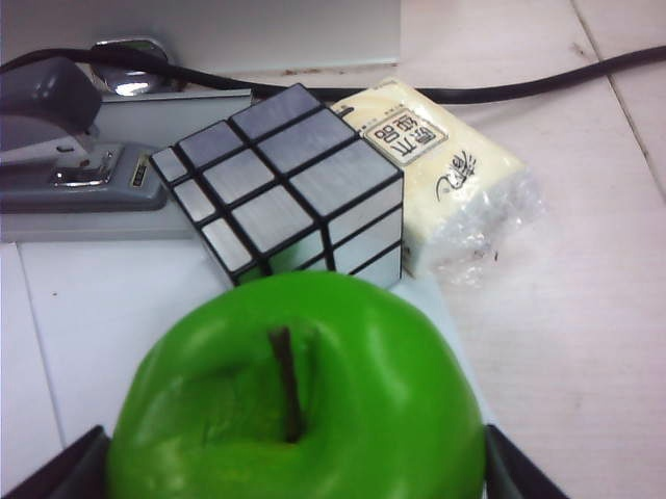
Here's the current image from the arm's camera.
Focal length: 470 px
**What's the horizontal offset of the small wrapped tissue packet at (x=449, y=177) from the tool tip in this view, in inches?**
right by 1.8in

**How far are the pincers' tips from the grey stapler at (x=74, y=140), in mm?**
approx. 152mm

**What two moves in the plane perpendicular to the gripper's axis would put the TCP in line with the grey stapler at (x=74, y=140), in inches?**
left by 3.8in; up by 0.8in

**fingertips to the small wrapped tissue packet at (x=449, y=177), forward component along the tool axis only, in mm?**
approx. 96mm

